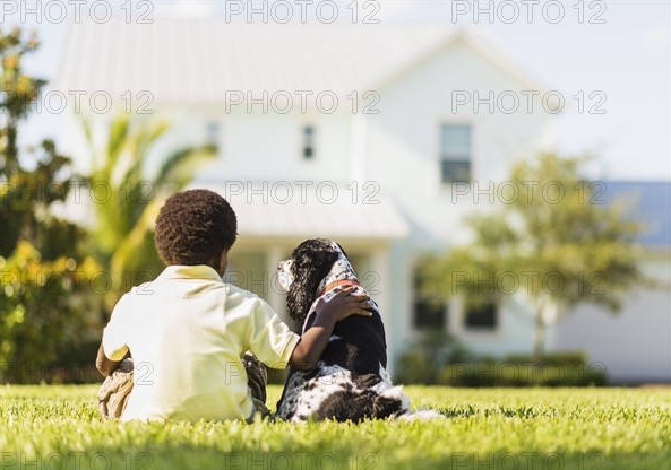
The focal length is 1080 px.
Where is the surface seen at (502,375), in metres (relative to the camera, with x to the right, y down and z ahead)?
(3.55, 2.99, 22.97)

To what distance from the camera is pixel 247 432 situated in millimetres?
5519

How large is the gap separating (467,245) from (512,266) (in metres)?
1.27

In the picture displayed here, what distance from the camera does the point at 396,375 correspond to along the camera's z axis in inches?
955

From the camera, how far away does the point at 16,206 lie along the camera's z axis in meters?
15.9

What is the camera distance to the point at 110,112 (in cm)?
2643

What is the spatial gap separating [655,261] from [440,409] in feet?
75.1

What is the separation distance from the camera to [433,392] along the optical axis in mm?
11694

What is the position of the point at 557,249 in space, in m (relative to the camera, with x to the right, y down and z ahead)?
(4.75, 0.30, 23.17)

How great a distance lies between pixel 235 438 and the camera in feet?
17.5

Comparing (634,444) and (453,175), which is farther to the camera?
(453,175)

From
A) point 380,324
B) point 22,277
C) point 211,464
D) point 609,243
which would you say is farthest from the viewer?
point 609,243

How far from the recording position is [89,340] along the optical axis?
2144 cm

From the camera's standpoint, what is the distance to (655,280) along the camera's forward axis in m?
25.4

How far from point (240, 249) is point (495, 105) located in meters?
7.22

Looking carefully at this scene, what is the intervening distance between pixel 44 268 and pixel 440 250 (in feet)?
42.4

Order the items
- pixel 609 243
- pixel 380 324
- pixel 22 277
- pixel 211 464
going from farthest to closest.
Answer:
pixel 609 243 → pixel 22 277 → pixel 380 324 → pixel 211 464

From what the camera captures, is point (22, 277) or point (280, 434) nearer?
point (280, 434)

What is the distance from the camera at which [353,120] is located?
27.2 meters

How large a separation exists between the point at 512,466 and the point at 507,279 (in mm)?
19685

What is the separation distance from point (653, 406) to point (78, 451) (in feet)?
18.3

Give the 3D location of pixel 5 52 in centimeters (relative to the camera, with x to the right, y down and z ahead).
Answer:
(-477, -264, 1561)

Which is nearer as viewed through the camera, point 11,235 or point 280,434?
point 280,434
